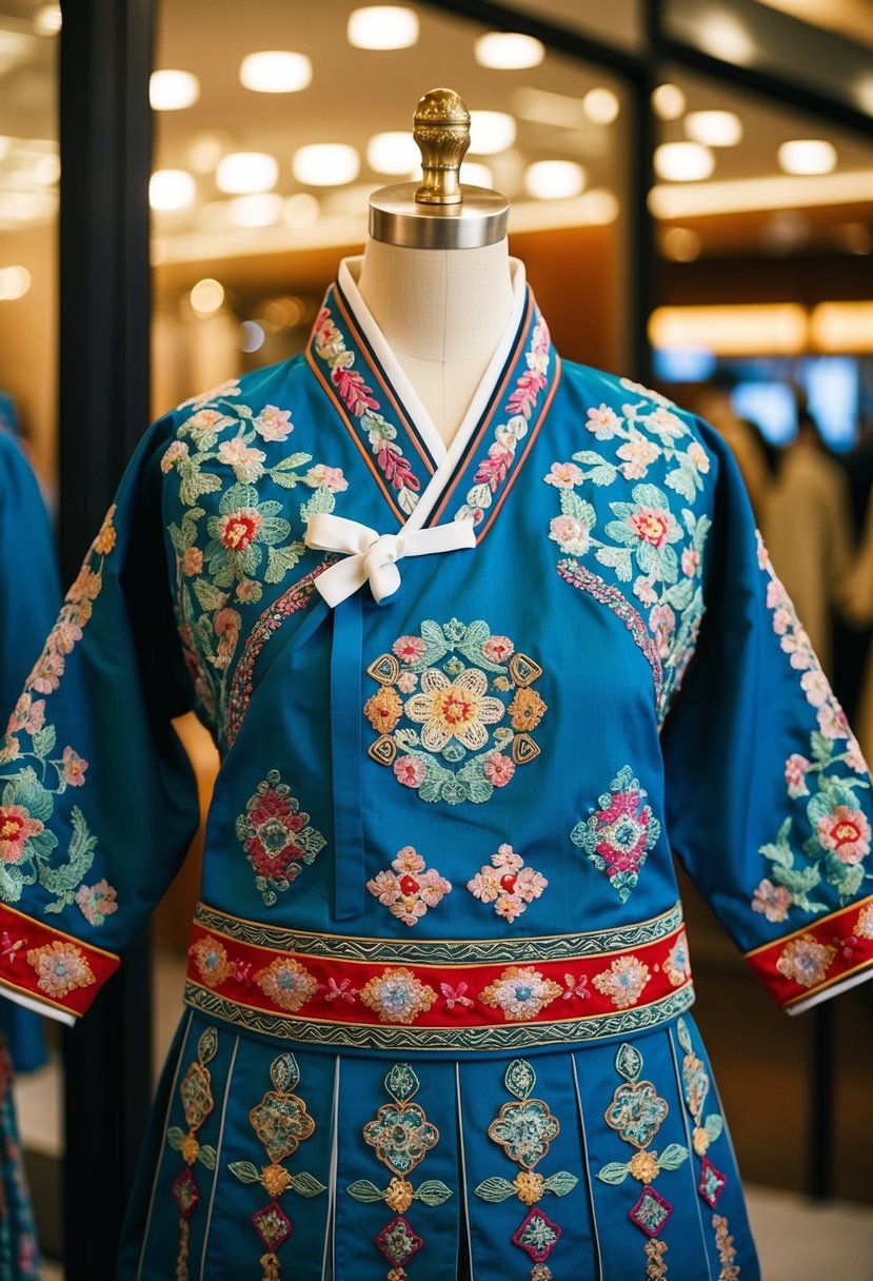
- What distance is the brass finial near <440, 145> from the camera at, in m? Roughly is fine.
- 1.75 m
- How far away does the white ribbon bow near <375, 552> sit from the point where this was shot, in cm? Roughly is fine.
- 167 cm
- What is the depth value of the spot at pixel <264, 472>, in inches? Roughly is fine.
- 69 in
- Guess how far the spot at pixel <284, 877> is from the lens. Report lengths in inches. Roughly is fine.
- 67 in
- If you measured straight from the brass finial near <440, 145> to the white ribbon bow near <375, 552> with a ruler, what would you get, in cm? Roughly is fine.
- 32 cm
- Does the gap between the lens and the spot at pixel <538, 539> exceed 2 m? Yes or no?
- no
